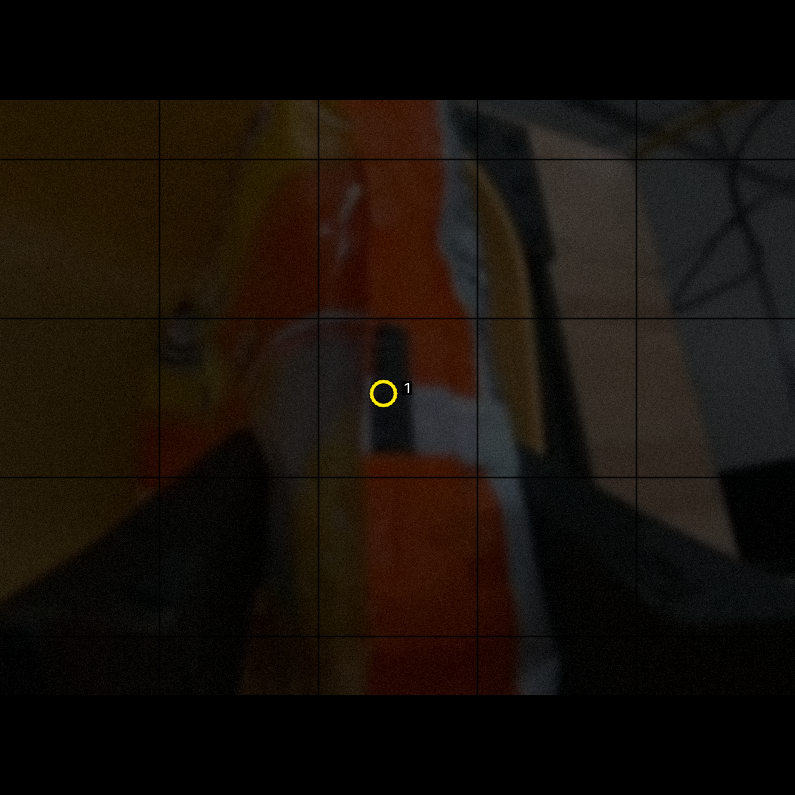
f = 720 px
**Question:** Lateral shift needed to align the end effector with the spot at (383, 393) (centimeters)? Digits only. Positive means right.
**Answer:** -0.3

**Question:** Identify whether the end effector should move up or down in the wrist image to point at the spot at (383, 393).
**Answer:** up

